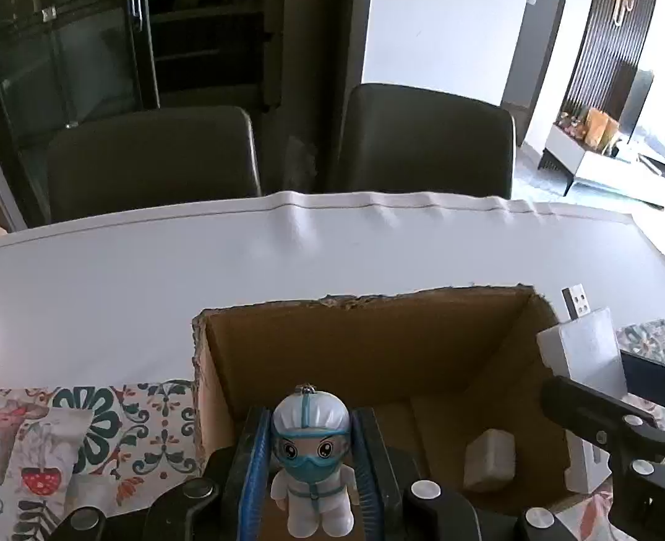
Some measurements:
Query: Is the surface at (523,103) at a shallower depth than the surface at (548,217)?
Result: No.
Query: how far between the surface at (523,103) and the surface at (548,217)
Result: About 294.4cm.
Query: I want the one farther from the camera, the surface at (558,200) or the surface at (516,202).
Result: The surface at (558,200).
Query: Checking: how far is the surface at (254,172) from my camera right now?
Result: About 57.2cm.
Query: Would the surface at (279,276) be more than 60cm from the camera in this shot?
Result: No.
